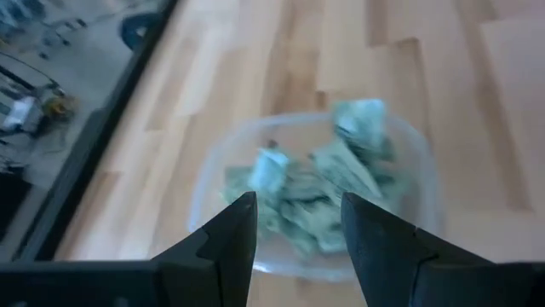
Which is the more distant of the spot at (26,224) and the spot at (167,247)?
A: the spot at (167,247)
B: the spot at (26,224)
B
Work out how far the spot at (479,53) is from the camera's viewpoint.
A: 0.433 m
B: 0.205 m
B
closer one? the spot at (403,165) / the spot at (363,55)
A: the spot at (363,55)
B: the spot at (403,165)
B
Assess if the spot at (27,70) is at a larger distance from the camera than the spot at (37,158).
A: No
B: Yes
B
